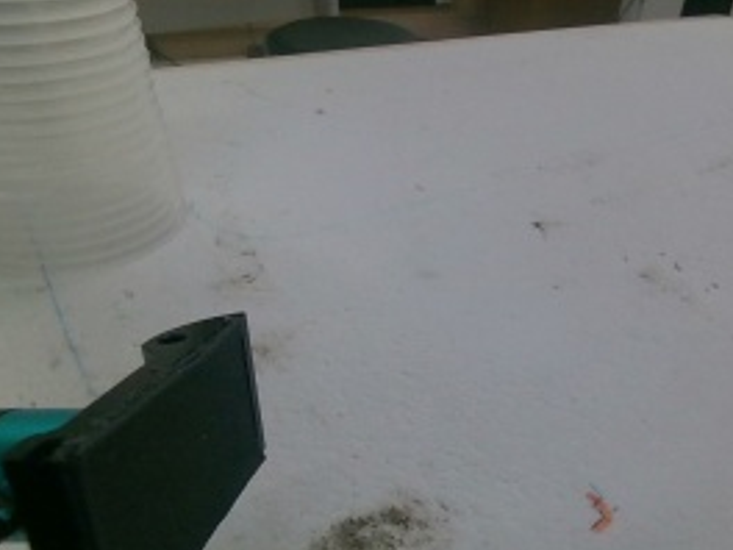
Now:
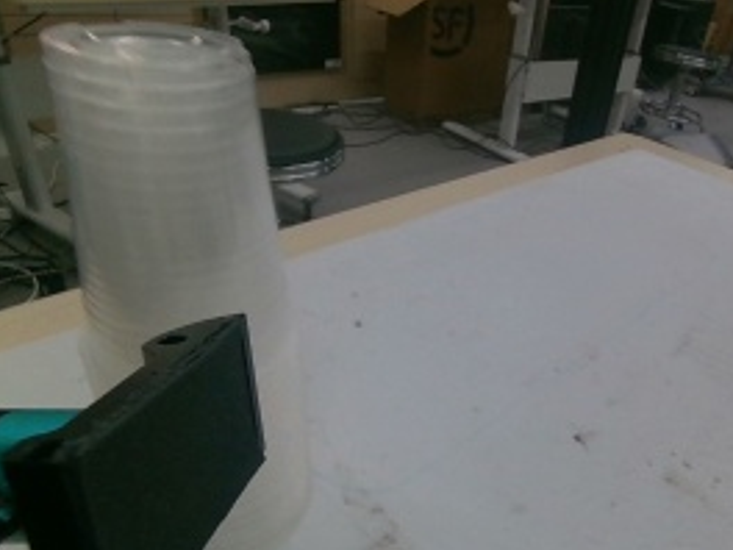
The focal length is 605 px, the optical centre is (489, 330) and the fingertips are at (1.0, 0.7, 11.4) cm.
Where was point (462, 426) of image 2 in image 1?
[394, 199]
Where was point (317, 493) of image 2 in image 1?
[188, 231]
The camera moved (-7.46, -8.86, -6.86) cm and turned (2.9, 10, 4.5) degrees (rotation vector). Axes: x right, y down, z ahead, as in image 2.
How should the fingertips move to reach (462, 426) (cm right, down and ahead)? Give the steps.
Match in image 1: (394, 199)
Lens distortion: small
With the camera's turn undone = (394, 199) rotated by (-2.9, -10, -4.5) degrees = (274, 238)
Shift in x = 274 − 462 = -188 px
Pixels from centre = 274 − 489 = -215 px
Depth = (focal length × move right − pixels from centre × move ahead) ÷ shift = (605 × (-7.46) − (-215) × (-6.86)) ÷ (-188) = (-4513.3 − 1474.9) ÷ (-188) = -5988.2 ÷ (-188) = 31.9 cm
Right of the camera = (x − centre x) × depth ÷ focal length = (462 − 489) × 31.9 ÷ 605 = -1.4 cm
Down from the camera = (y − centre y) × depth ÷ focal length = (426 − 330) × 31.9 ÷ 605 = 5.1 cm
From the fingertips = (right, down, depth) − fingertips = (-1.4, 5.1, 31.9) − (1.0, 0.7, 11.4) = (-2.4, 4.4, 20.5) cm
Between the fingers? no
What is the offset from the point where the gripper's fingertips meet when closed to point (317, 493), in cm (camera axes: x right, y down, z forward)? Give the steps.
Match in image 1: (188, 231)
Lens distortion: small
With the camera's turn undone = (188, 231) rotated by (-2.9, -10, -4.5) degrees = (38, 284)
Shift in x = 38 − 317 = -279 px
Pixels from centre = 38 − 489 = -451 px
Depth = (focal length × move right − pixels from centre × move ahead) ÷ shift = (605 × (-7.46) − (-451) × (-6.86)) ÷ (-279) = (-4513.3 − 3093.86) ÷ (-279) = -7607.16 ÷ (-279) = 27.3 cm
Right of the camera = (x − centre x) × depth ÷ focal length = (317 − 489) × 27.3 ÷ 605 = -7.8 cm
Down from the camera = (y − centre y) × depth ÷ focal length = (493 − 330) × 27.3 ÷ 605 = 7.4 cm
From the fingertips = (right, down, depth) − fingertips = (-7.8, 7.4, 27.3) − (1.0, 0.7, 11.4) = (-8.8, 6.7, 15.9) cm
Between the fingers? no
